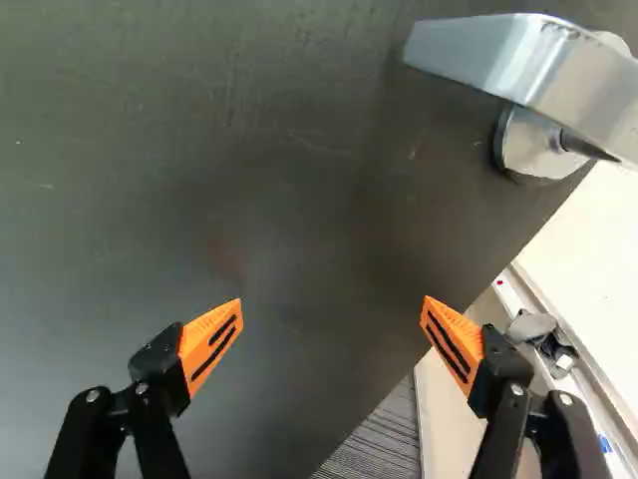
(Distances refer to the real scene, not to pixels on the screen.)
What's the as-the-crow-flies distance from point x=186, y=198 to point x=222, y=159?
About 3.1 centimetres.
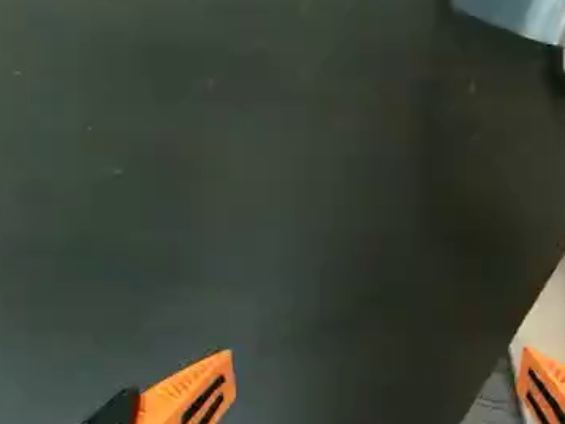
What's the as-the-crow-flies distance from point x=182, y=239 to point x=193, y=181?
About 3.9 centimetres.
